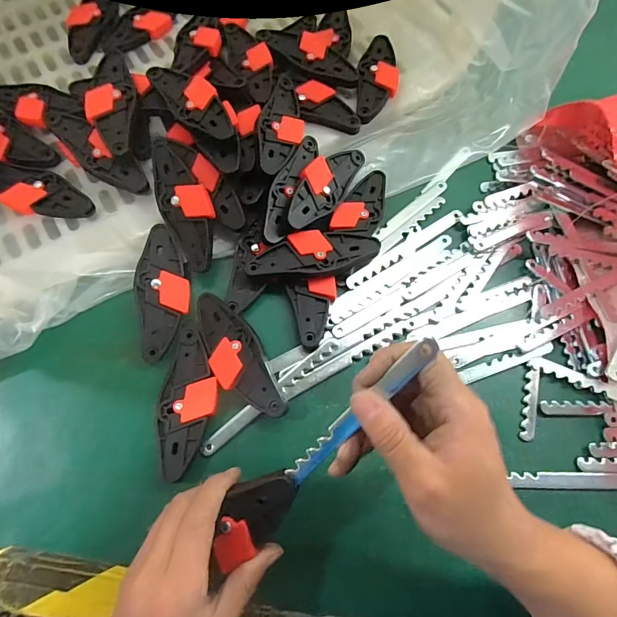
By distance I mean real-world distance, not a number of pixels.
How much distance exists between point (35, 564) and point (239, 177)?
0.361m

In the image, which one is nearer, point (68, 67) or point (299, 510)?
point (299, 510)

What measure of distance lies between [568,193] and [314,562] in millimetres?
421

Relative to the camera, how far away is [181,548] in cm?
24.3

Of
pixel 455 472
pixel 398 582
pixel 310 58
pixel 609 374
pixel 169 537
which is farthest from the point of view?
pixel 310 58

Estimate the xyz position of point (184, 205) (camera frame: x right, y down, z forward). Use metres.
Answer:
(-0.116, -0.096, 0.376)

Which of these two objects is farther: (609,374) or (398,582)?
(609,374)

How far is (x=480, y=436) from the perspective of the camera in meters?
0.217

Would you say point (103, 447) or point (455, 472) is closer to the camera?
point (455, 472)

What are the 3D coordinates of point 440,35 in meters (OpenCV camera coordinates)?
(0.145, -0.301, 0.445)

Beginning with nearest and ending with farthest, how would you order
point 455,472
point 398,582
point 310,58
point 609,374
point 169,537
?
point 455,472 < point 169,537 < point 398,582 < point 609,374 < point 310,58

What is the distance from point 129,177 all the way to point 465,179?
0.347 meters

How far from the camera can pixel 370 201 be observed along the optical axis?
1.358 ft

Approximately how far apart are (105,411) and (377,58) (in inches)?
18.17

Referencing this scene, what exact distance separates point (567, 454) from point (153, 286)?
1.289 feet

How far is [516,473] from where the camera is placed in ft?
1.117

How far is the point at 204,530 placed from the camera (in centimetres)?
25.1

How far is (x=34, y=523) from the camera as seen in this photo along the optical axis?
12.69 inches

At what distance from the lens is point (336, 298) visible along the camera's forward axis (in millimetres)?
387

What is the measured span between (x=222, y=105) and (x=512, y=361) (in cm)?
36.3

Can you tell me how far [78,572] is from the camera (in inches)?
12.07

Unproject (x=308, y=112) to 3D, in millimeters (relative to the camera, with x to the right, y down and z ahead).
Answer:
(0, -208, 428)

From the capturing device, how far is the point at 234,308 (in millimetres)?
375
